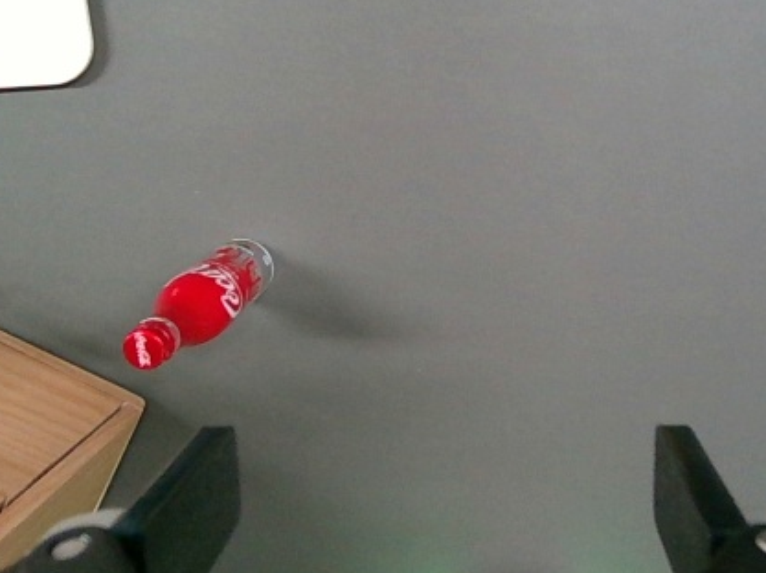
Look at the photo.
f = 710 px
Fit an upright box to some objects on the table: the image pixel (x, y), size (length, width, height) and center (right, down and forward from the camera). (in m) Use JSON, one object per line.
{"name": "red coca-cola bottle", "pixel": [197, 305], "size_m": [0.050, 0.045, 0.174], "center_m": [-0.124, 0.001, 0.549]}

